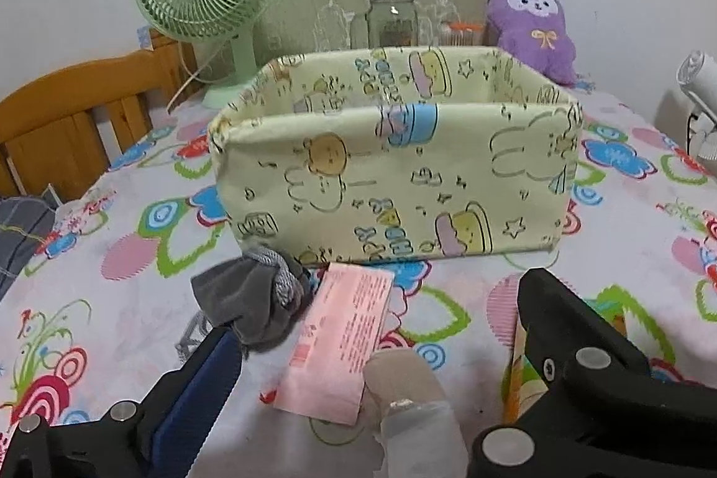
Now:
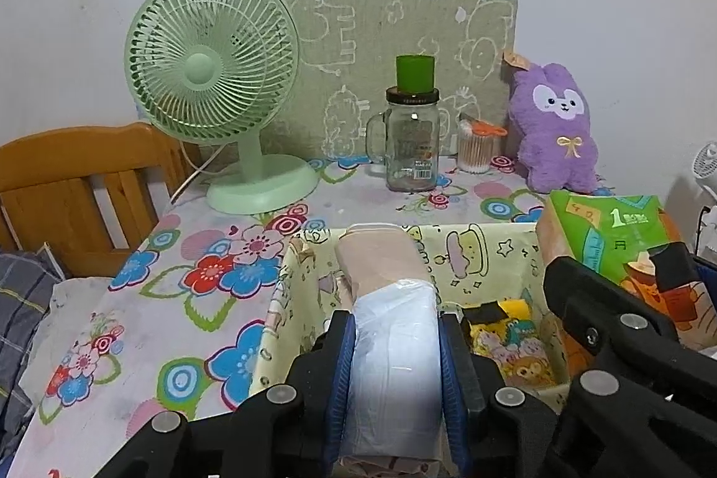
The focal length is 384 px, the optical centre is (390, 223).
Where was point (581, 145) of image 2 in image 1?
[556, 38]
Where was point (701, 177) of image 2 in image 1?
[685, 83]
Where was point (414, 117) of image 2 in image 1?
[394, 14]
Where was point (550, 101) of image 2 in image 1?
[523, 1]
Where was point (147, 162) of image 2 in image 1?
[148, 85]
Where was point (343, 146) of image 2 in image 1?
hidden
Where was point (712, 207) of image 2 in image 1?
[699, 115]
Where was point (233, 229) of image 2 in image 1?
hidden
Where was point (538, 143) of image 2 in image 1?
[513, 37]
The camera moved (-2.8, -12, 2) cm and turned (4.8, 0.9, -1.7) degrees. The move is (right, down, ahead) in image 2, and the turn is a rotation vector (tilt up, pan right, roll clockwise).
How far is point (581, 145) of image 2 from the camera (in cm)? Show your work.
In image 1: (556, 38)
Lens distortion: too large to triangulate
Depth ≈ 51.7 cm
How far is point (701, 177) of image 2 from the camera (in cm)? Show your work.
In image 1: (685, 83)
Lens distortion: too large to triangulate
Depth ≈ 55.6 cm
